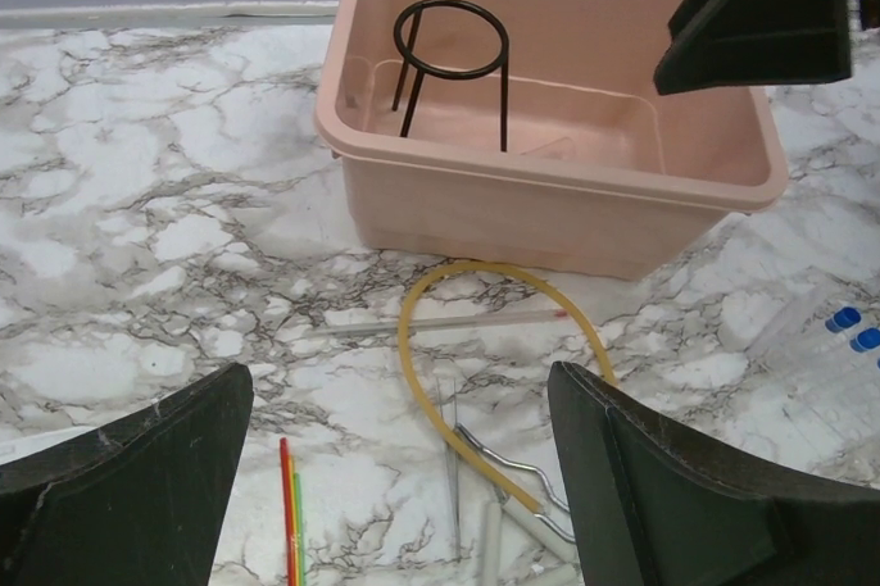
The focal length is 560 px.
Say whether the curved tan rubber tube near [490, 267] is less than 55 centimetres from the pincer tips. yes
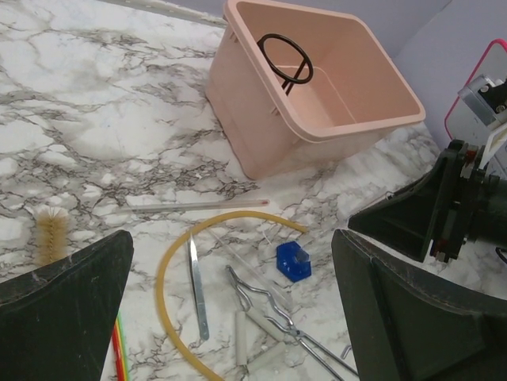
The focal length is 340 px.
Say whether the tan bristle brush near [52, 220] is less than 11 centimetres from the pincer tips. no
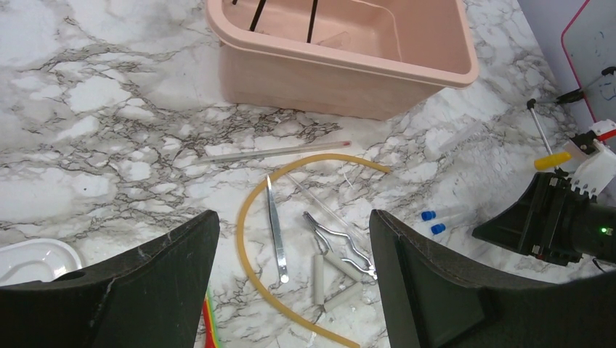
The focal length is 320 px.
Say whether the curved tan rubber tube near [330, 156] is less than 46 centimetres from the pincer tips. yes
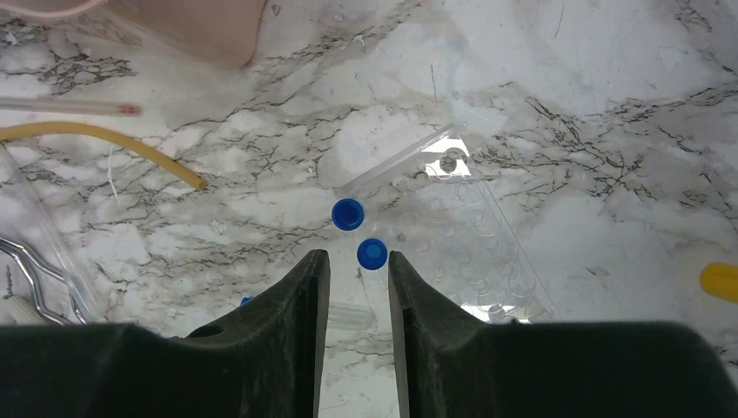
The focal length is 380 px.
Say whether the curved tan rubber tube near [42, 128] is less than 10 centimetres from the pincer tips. no
